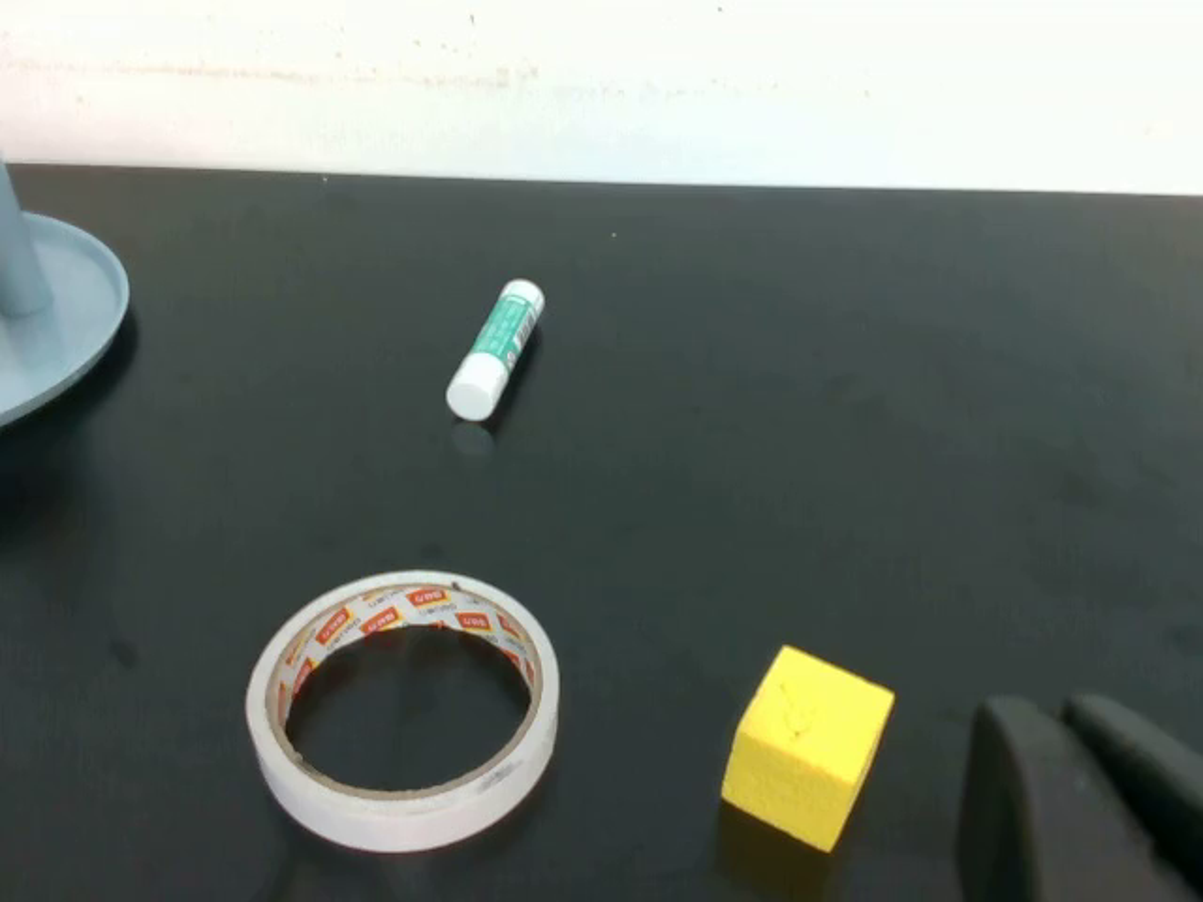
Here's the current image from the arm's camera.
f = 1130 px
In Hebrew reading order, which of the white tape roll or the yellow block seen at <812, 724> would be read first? the yellow block
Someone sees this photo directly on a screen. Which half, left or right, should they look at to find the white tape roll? left
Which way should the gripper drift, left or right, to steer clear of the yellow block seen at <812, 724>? left
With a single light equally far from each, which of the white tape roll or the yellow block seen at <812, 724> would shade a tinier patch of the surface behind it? the yellow block
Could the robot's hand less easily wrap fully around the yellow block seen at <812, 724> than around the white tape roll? no
